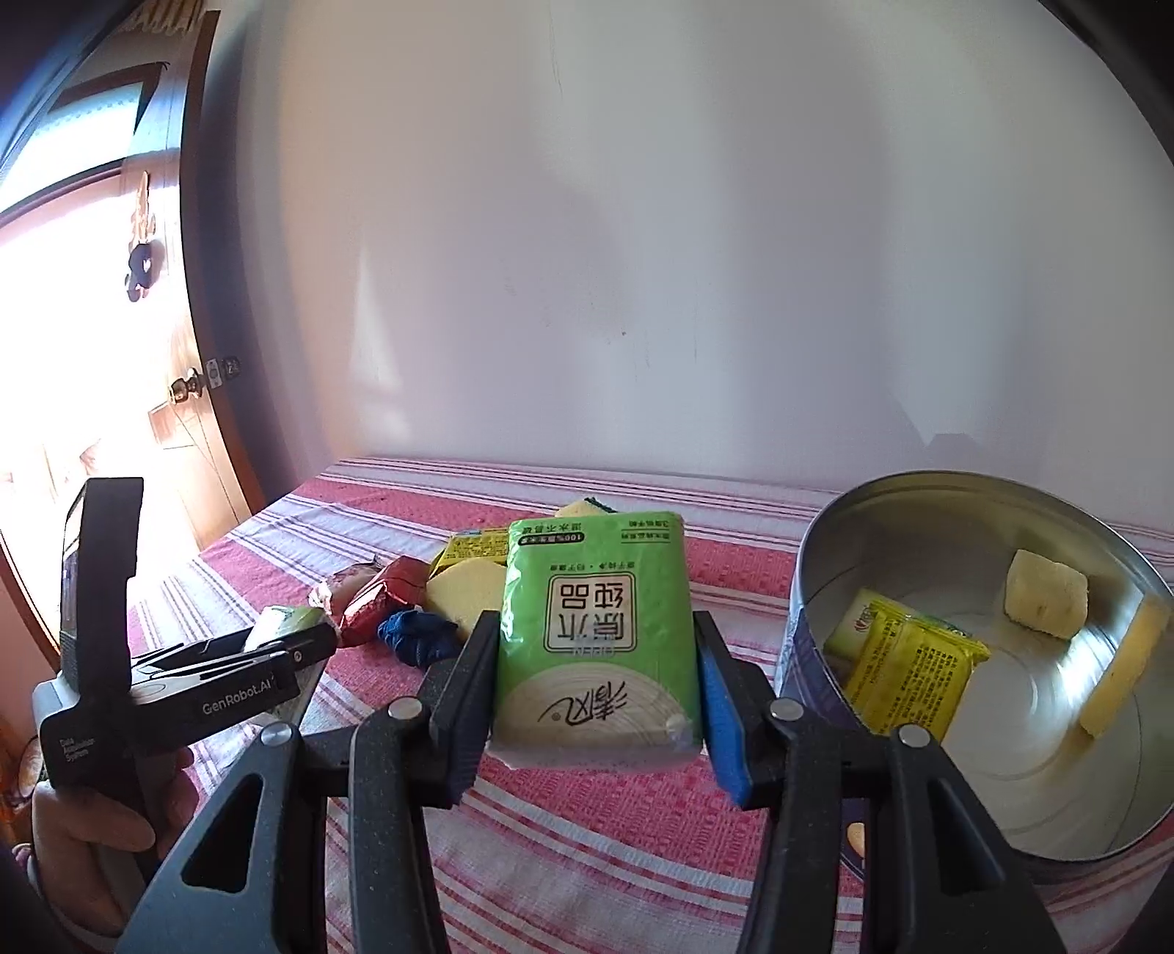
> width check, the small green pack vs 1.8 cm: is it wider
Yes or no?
yes
